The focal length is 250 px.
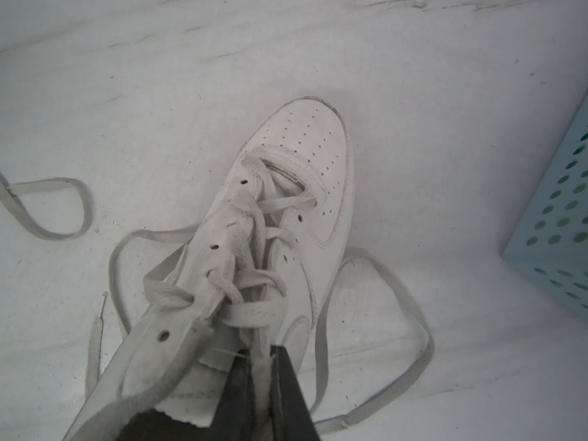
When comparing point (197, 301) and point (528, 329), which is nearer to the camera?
point (197, 301)

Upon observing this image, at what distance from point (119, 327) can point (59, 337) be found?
0.052m

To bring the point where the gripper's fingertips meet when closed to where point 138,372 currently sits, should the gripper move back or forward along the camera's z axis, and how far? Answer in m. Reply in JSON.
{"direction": "back", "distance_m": 0.023}

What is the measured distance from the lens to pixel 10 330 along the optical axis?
17.6 cm

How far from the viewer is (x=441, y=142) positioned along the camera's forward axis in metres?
0.257

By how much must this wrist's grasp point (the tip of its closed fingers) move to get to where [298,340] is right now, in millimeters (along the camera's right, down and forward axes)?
(14, 3, 26)

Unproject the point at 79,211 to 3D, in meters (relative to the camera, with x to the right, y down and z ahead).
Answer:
(-0.193, -0.007, 0.196)

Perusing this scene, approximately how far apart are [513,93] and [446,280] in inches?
7.43

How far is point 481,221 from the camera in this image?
25.2 cm

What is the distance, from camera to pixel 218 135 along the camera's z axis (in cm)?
22.5

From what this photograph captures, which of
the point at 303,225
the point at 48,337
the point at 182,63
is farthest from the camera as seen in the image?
the point at 182,63

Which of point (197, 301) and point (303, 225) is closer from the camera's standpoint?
point (197, 301)

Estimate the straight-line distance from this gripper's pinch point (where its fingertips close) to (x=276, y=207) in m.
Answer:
0.064

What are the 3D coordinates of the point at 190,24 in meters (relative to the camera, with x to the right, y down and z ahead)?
(-0.105, -0.185, 0.236)

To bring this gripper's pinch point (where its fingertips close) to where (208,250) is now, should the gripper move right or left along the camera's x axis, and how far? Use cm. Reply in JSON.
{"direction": "left", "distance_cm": 2.5}

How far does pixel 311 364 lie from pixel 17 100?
0.353 metres

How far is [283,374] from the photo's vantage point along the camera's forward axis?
0.077 m

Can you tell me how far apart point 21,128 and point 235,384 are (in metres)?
0.298

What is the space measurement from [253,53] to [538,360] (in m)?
0.362

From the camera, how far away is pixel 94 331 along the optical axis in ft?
0.613

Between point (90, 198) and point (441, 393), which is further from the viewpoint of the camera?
point (441, 393)

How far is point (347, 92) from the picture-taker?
250mm

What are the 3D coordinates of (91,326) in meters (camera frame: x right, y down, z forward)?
(-0.172, 0.084, 0.187)

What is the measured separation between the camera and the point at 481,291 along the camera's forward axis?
0.795 ft

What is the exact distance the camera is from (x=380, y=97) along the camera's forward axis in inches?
10.02

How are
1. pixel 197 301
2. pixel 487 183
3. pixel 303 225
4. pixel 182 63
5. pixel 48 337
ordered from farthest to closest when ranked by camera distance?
pixel 487 183
pixel 182 63
pixel 48 337
pixel 303 225
pixel 197 301

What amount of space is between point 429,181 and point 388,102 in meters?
0.081
